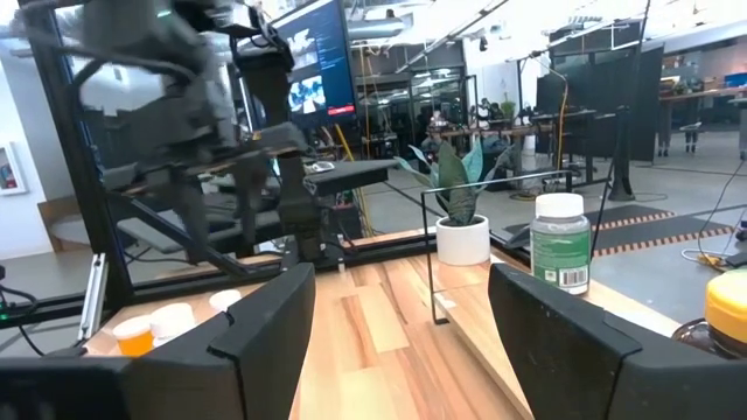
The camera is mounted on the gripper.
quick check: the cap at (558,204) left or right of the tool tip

Right

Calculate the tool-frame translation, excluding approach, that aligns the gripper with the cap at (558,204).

Right by 19.9 cm, then down by 8.5 cm

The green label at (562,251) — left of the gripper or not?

No

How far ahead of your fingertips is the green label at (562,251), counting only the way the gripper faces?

Approximately 27.9 cm

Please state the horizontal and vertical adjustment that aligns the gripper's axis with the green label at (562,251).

Right by 20.1 cm, then down by 13.2 cm

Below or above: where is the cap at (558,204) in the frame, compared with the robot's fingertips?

Above

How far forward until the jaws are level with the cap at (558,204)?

Approximately 30.2 cm

